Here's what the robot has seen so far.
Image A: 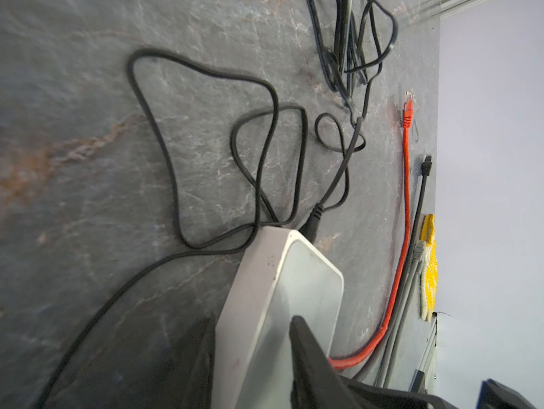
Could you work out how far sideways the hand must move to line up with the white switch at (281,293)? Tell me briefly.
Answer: Best guess: 15 millimeters right.
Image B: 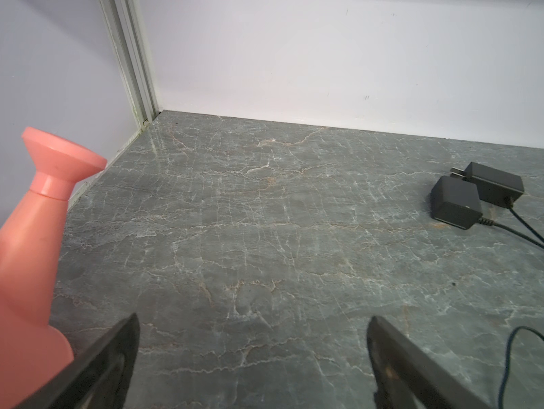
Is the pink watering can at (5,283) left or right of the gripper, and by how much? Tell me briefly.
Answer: I'd say 127 millimeters left.
